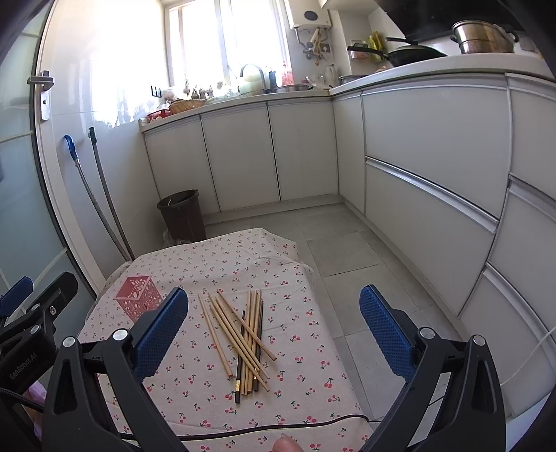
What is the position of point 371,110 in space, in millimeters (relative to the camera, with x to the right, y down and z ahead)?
(417, -513, 750)

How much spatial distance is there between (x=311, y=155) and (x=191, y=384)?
1.298 m

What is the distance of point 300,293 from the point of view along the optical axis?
1.454 ft

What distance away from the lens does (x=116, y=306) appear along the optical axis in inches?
17.65

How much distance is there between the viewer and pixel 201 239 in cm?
123.3

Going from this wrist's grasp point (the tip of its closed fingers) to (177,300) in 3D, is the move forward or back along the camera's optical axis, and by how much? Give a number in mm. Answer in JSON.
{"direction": "back", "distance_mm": 33}

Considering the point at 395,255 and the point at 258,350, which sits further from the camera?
the point at 395,255

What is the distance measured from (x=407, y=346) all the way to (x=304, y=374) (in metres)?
0.281

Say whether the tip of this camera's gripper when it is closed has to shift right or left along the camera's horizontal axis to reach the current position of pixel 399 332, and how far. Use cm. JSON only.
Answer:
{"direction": "right", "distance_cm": 5.0}

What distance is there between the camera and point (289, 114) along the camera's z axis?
1153mm

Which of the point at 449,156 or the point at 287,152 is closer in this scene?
the point at 449,156

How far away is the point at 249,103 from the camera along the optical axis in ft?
3.603

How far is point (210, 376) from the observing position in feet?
0.941

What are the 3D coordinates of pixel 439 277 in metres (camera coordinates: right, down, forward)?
(0.535, 0.154, 0.527)

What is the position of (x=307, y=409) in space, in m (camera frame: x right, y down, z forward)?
(0.047, 0.255, 0.221)

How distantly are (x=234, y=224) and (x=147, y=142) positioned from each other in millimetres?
816

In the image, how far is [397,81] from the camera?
50.7cm

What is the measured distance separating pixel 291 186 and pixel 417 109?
3.152ft

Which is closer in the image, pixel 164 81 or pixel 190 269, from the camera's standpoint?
pixel 190 269

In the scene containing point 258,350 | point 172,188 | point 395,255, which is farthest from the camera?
point 172,188

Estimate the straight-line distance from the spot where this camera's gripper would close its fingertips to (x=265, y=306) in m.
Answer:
0.321

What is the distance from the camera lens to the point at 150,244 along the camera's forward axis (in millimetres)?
1099

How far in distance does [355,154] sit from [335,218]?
0.421m

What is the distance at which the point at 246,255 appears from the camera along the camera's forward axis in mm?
588

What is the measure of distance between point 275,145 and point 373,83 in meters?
0.717

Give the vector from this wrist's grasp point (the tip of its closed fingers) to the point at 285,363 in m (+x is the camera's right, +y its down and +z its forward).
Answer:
(0.017, 0.182, 0.172)

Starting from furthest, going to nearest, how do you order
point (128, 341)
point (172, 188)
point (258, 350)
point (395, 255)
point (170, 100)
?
point (170, 100), point (172, 188), point (395, 255), point (258, 350), point (128, 341)
